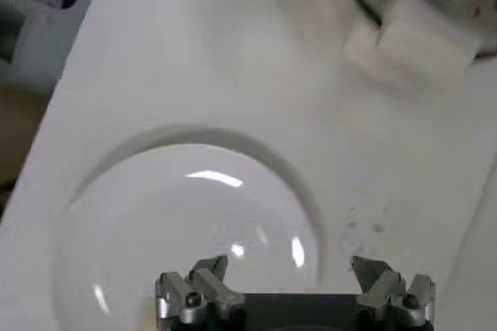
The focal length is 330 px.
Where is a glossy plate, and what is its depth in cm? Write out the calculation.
Location: (189, 203)
Opposite edges: (54, 306), (289, 187)
Size in the image = √((289 − 54)² + (306 − 187)²) = 263 px
Actual size ≈ 30.6 cm
Depth = focal length × actual size ÷ size in the image = 330 × 30.6 ÷ 263 = 38.4 cm
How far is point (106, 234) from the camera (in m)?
0.389
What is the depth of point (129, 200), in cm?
38.9
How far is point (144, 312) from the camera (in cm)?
40.9
